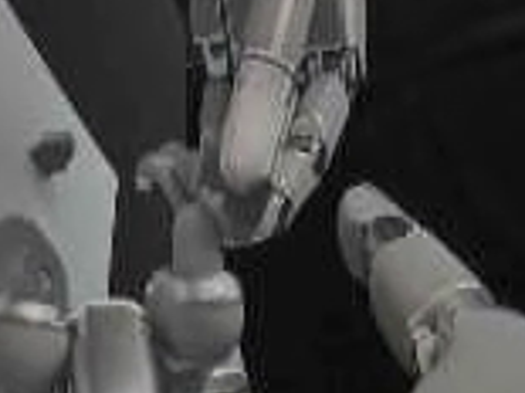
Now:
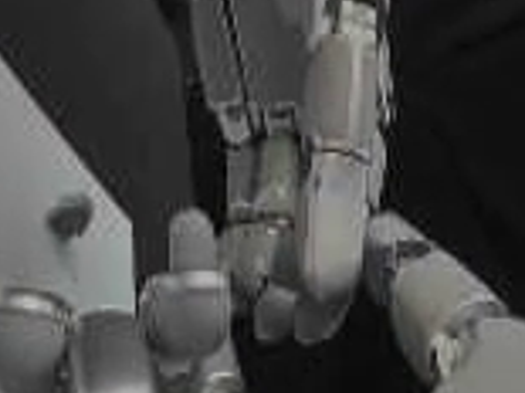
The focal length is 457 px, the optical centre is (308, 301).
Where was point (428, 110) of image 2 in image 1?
[424, 113]
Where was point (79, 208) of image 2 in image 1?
[62, 145]
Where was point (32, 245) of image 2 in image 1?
[12, 170]
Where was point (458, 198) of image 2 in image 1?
[448, 203]
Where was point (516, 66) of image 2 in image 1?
[516, 82]
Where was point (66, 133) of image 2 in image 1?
[58, 76]
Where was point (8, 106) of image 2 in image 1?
[3, 38]
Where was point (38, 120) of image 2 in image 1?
[32, 57]
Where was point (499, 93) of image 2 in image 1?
[497, 106]
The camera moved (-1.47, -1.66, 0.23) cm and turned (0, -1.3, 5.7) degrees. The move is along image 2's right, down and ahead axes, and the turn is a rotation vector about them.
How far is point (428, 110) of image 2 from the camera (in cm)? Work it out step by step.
Same point in image 1: (424, 113)
Lens distortion: too large to triangulate
Depth by eye ≈ 80.9 cm
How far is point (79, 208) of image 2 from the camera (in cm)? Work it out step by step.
Same point in image 1: (62, 145)
Lens distortion: too large to triangulate
Depth by eye ≈ 23.6 cm
